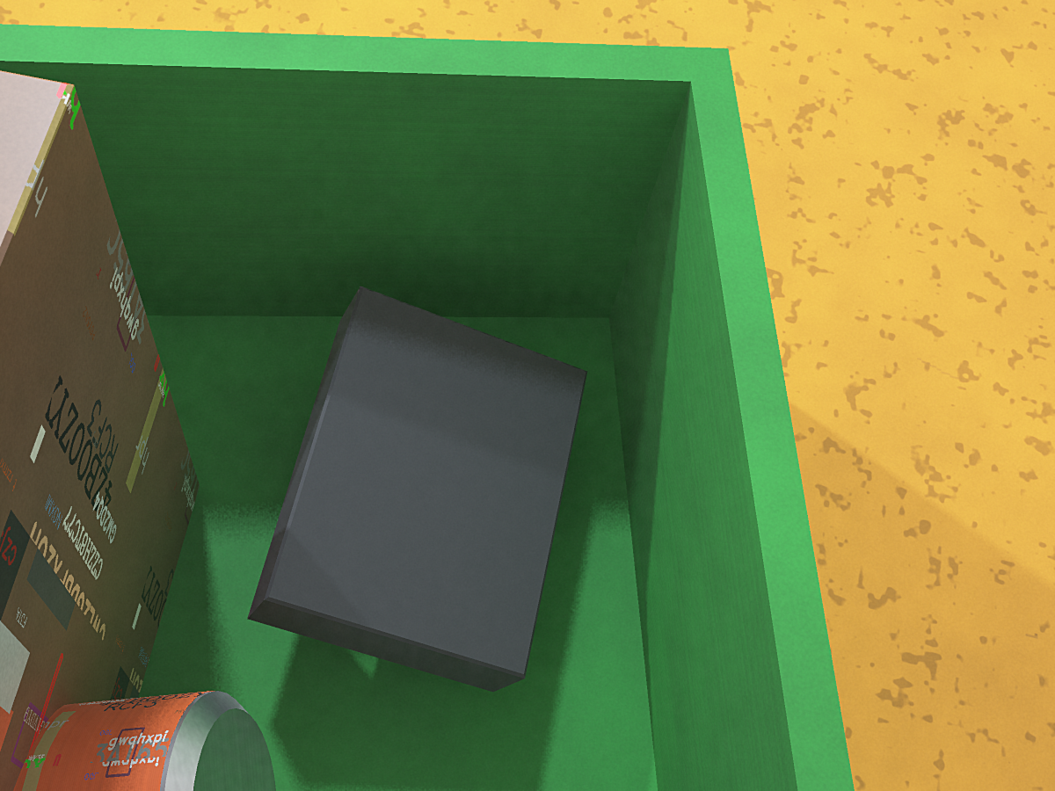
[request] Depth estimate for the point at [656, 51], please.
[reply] about 31.1 cm
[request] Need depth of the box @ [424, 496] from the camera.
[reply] about 32.5 cm
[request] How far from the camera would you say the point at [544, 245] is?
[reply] about 37.0 cm
